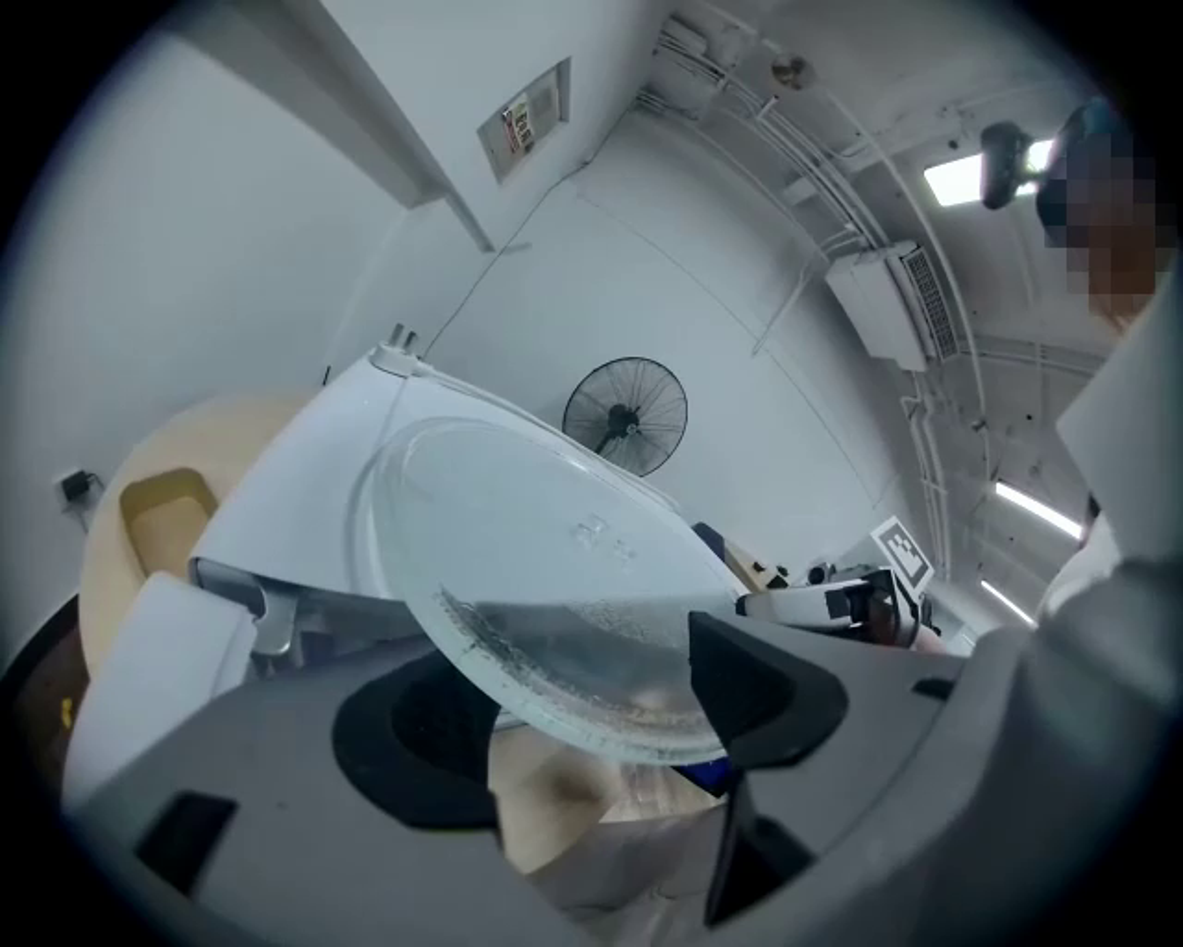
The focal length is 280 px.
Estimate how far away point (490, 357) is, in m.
1.577
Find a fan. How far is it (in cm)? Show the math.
Position in the image: (625, 413)
Edges: (581, 381), (680, 439)
Span in pixels = √((680 − 581)² + (439 − 381)²) = 115 px
Actual span ≈ 66.0 cm
Depth = focal length × actual span / span in pixels = 280 × 66.0 / 115 = 160.7 cm
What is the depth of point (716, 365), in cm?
173.1
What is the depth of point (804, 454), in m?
2.034
